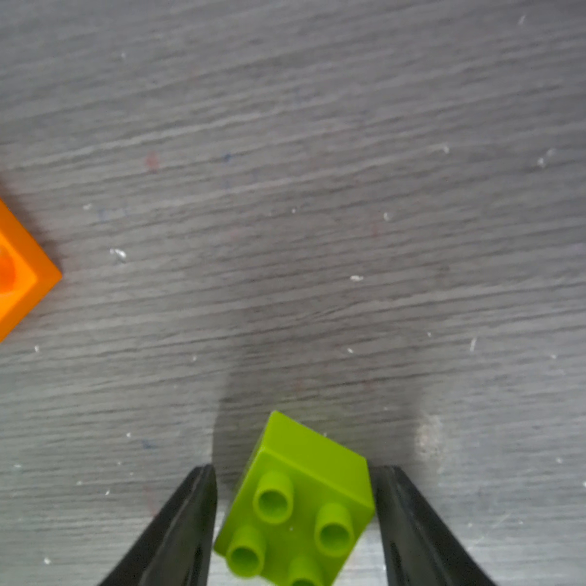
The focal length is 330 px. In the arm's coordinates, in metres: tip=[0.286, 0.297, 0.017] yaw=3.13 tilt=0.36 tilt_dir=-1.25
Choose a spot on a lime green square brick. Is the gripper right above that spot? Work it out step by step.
Lime green square brick: pixel (297, 508)
Where the gripper would land: (308, 481)
Error right in the picture ~ -0.001 m
Error up in the picture ~ 0.002 m
Picture right, in the arm's axes = (cos(yaw), sin(yaw)) = (cos(3.13), sin(3.13)) = (-1.000, 0.012)
Picture up, in the arm's axes = (-sin(yaw), cos(yaw)) = (-0.012, -1.000)
Move = error right * picture right + error up * picture up = -0.001 * (-1.000, 0.012) + 0.002 * (-0.012, -1.000) = (0.001, -0.002) m
New position = tip + move = (0.286, 0.297) + (0.001, -0.002) = (0.287, 0.295) m
Length of the move = sqrt(0.001**2 + (-0.002)**2) = 0.002 m
Lined up (within 0.02 m)? 0.002 < 0.02, so yes
